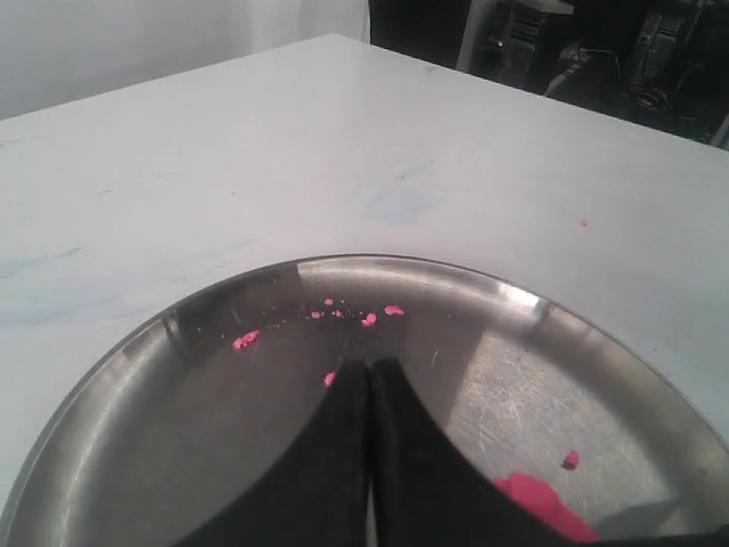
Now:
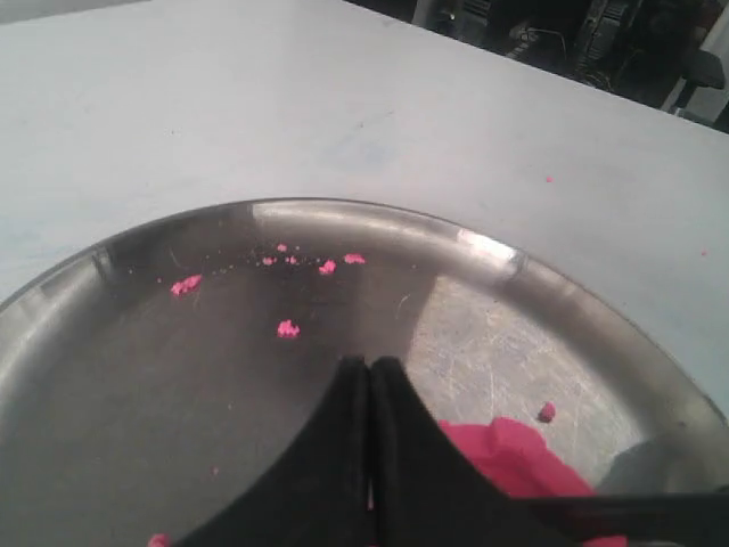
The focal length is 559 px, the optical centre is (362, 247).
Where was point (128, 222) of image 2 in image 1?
[195, 282]
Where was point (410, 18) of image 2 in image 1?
[457, 48]
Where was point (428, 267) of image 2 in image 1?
[461, 317]
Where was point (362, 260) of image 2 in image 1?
[401, 311]
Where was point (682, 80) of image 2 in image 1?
out of view
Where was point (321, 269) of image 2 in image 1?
[364, 321]
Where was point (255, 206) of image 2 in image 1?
[302, 265]
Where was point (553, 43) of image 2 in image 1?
[605, 62]
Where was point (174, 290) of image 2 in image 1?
[236, 345]
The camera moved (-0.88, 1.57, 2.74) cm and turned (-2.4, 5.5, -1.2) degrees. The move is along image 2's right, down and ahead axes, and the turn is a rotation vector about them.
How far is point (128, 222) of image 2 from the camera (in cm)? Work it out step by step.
Match in image 1: (195, 282)
Lens distortion: small
Corrected for the turn = (195, 282) rotated by (2.4, -5.5, 1.2) degrees = (134, 255)
Shift in y = 255 - 222 = 33 px
Pixels from centre = 255 - 247 = 8 px
Depth = (focal length * move down - pixels from centre * move ahead) / shift = (559 * 1.57 - 8 * 2.74) / 33 = (877.63 - 21.92) / 33 = 855.71 / 33 = 25.9 cm
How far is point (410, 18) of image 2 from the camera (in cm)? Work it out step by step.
Match in image 1: (457, 48)
Lens distortion: small
Corrected for the turn = (457, 48) rotated by (2.4, -5.5, 1.2) degrees = (408, 25)
Shift in y = 25 - 18 = 7 px, too small to triangulate
Depth ~ 208.0 cm
